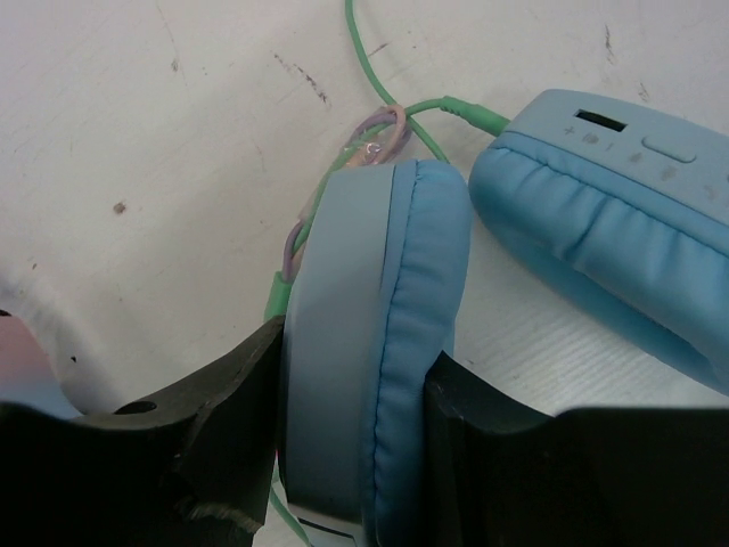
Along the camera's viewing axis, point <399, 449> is 9.9 centimeters out.
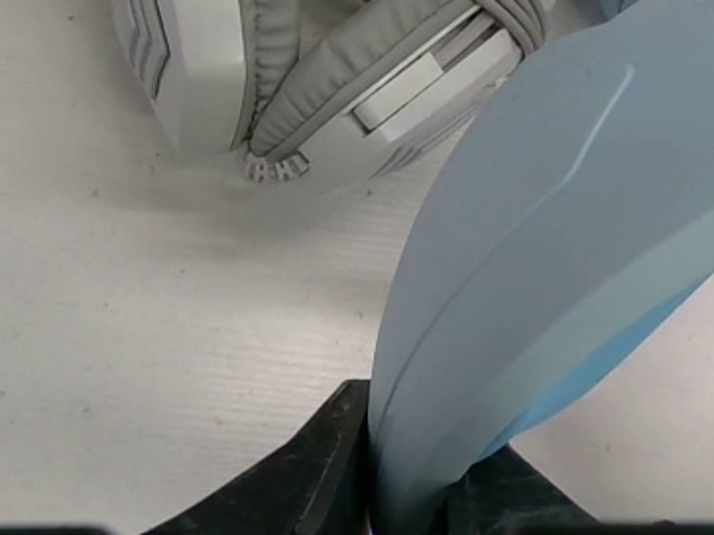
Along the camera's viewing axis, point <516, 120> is 9.2 centimeters out.
